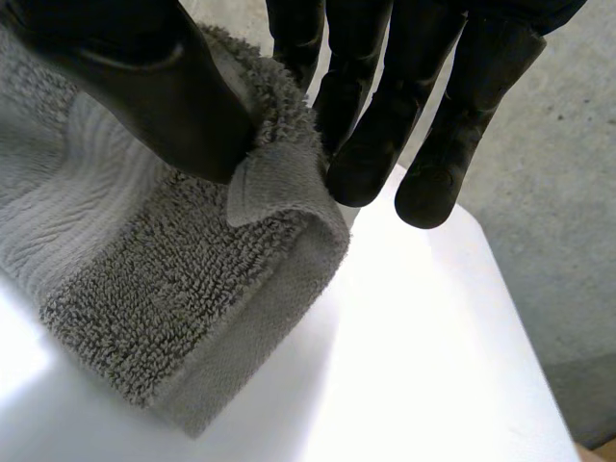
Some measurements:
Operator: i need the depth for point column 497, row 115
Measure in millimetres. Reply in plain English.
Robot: Close to 632 mm.
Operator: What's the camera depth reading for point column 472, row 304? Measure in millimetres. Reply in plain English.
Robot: I'd say 389 mm.
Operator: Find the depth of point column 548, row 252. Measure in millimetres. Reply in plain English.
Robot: Looks like 700 mm.
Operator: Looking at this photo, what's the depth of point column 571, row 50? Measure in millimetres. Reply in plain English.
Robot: I'd say 573 mm.
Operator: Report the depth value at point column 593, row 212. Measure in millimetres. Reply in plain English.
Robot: About 653 mm from the camera.
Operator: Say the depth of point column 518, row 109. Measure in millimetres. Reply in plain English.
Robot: It's about 620 mm away.
